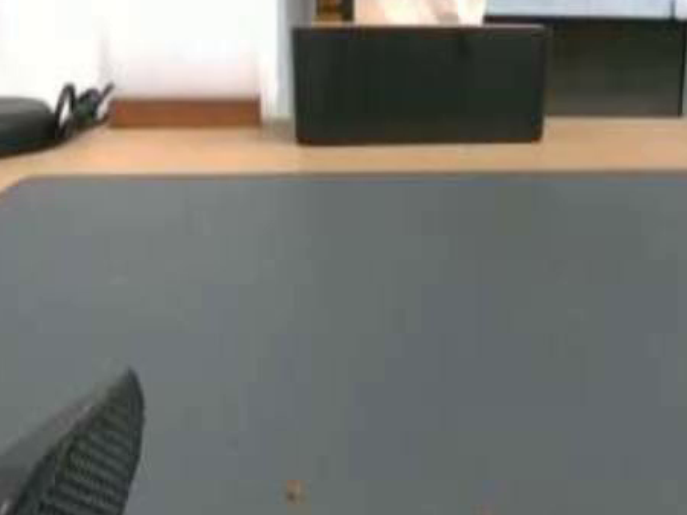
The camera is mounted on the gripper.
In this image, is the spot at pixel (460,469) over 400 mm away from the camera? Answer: no
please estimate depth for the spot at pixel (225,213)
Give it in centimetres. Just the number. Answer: 49.8
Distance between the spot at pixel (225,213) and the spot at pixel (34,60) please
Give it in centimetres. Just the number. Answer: 43.8
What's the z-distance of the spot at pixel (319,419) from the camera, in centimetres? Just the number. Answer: 27.1
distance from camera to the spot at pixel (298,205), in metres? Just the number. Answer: 0.512
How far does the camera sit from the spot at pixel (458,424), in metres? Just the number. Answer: 0.266
